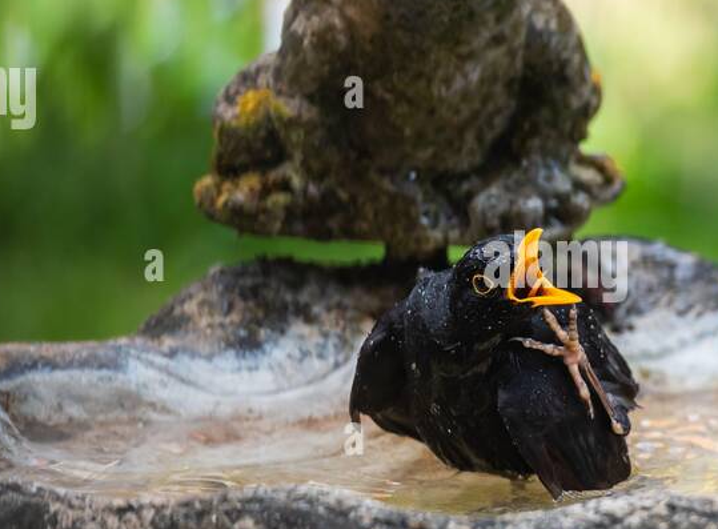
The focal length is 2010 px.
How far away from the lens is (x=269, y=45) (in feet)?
16.8

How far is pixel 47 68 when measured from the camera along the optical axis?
4.61 m

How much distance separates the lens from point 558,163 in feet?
9.86

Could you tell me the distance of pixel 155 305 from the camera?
495cm

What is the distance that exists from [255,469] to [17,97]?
2033mm

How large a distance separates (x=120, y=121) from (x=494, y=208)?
7.08 feet

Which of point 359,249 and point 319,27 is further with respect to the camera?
point 359,249

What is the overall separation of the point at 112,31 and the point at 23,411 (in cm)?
229

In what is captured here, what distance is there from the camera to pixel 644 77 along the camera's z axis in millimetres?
5830

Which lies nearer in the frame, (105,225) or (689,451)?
(689,451)

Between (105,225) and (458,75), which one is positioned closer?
(458,75)

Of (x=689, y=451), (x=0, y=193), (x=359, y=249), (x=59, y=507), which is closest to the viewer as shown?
(x=59, y=507)

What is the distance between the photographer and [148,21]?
5021 millimetres

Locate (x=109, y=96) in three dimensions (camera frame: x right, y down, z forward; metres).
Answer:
(-0.59, -0.40, 4.88)

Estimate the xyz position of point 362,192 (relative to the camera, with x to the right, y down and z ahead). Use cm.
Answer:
(1, -10, 295)

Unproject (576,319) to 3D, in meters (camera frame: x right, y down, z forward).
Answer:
(0.26, 0.07, 2.40)

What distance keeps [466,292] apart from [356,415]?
27 centimetres

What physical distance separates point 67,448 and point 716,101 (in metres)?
3.55

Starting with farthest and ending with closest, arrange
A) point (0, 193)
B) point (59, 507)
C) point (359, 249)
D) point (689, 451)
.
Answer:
point (359, 249) → point (0, 193) → point (689, 451) → point (59, 507)

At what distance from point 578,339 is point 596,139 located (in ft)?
11.0

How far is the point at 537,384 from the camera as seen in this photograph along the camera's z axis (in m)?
2.30

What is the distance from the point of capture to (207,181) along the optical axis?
9.93ft

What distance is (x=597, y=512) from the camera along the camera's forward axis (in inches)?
71.8
